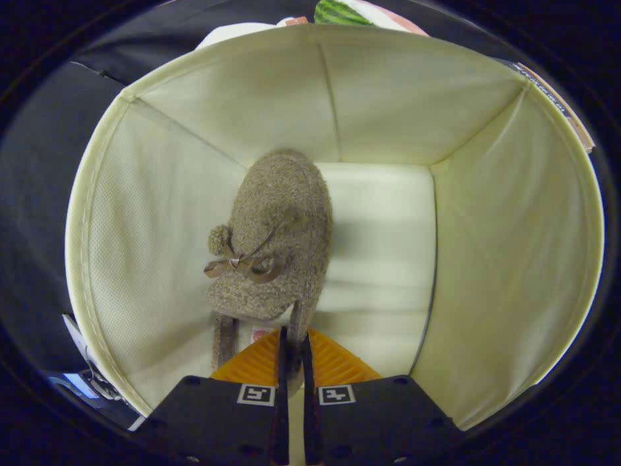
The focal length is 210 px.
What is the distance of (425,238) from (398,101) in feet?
0.43

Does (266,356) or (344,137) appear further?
(344,137)

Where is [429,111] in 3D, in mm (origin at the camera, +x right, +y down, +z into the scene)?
(65, -75, 83)

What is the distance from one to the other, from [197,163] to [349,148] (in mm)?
114

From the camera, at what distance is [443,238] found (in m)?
0.15

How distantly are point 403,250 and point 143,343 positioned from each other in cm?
20.5

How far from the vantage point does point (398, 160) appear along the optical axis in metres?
0.16

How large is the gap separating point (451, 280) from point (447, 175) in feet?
0.31

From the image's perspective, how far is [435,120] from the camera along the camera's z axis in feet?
0.30

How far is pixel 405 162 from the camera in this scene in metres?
0.16

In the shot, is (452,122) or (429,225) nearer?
(452,122)

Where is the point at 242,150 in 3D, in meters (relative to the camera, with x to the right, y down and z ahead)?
(-0.056, -0.079, 0.160)

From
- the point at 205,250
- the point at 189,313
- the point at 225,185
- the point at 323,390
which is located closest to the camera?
the point at 323,390

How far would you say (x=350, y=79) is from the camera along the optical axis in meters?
0.07

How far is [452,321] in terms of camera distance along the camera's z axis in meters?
0.12

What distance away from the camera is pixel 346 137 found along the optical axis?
0.437ft

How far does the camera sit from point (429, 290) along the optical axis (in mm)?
160
